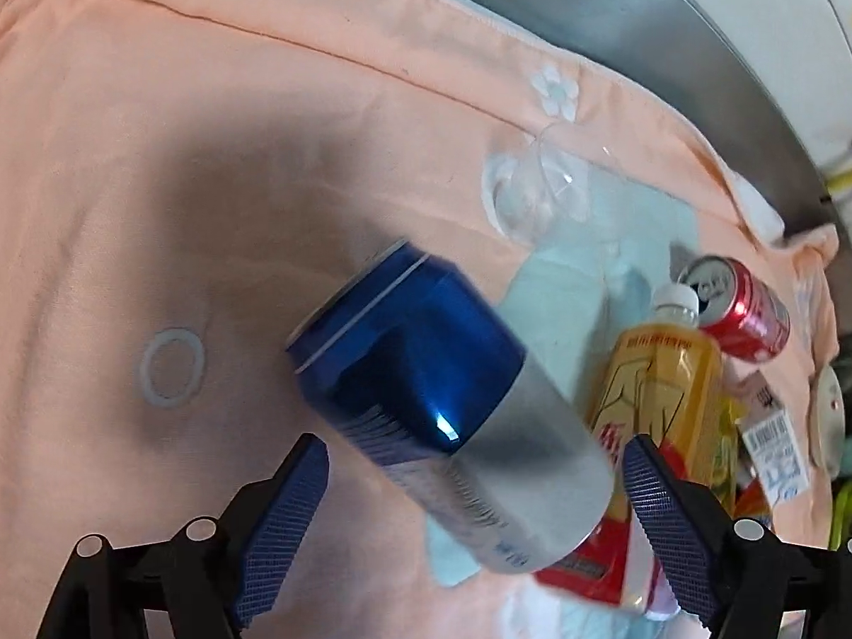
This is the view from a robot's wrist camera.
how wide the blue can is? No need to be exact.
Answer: ~57 mm
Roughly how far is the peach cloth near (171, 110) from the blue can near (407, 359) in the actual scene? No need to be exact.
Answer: ~153 mm
